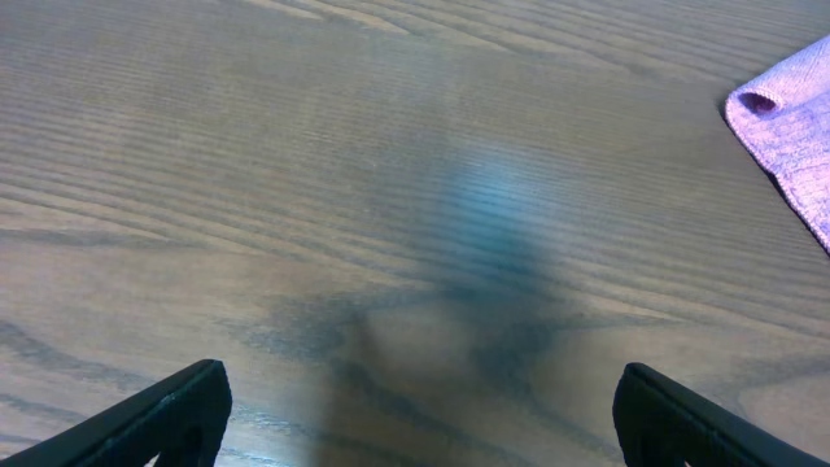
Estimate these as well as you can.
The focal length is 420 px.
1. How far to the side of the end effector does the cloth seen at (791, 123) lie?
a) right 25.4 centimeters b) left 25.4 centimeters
a)
